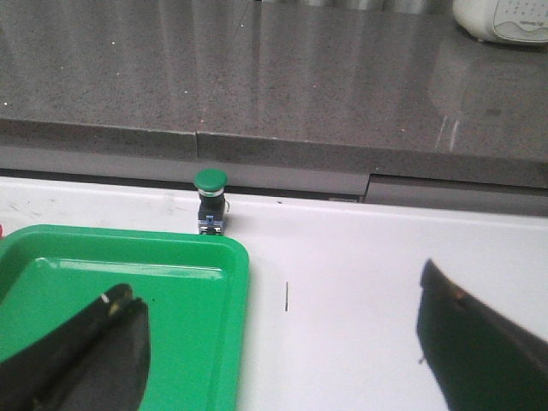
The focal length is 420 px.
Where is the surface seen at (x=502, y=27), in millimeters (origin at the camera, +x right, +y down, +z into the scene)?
(439, -319, 808)

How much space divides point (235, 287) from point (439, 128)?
347mm

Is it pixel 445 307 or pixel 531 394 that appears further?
pixel 445 307

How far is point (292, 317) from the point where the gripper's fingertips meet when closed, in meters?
0.327

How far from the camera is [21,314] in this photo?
410 mm

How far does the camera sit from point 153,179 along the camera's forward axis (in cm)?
58.1

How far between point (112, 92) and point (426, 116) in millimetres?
438

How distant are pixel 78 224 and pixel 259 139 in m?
0.244

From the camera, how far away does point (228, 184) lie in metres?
0.586

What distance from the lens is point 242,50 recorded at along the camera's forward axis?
74.1 cm

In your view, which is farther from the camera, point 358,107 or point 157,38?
point 157,38

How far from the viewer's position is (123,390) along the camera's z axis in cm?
10.3

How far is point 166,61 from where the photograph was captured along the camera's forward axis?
682 mm

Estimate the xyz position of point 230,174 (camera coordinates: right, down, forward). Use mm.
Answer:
(-55, -29, 568)

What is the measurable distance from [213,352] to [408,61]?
1.986 feet

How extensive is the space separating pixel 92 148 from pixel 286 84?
0.962 ft

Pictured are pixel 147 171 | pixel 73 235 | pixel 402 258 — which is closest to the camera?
pixel 73 235

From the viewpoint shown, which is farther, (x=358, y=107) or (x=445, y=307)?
(x=358, y=107)

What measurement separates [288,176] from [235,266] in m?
0.166

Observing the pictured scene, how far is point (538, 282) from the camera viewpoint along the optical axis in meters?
0.489

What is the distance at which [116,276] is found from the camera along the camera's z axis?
0.453m

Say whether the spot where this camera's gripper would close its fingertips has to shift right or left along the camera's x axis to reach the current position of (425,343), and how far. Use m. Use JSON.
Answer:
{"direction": "right", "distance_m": 0.038}

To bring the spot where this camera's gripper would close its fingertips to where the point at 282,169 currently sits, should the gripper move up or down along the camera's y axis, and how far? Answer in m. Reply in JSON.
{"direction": "up", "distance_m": 0.066}

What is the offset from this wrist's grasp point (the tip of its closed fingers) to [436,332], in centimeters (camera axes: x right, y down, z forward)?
(3.8, 0.2, -1.2)

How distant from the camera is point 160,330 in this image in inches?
16.01

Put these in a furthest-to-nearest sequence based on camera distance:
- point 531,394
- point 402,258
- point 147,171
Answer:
1. point 147,171
2. point 402,258
3. point 531,394

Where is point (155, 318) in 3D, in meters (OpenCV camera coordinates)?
(-0.114, 0.121, 0.416)
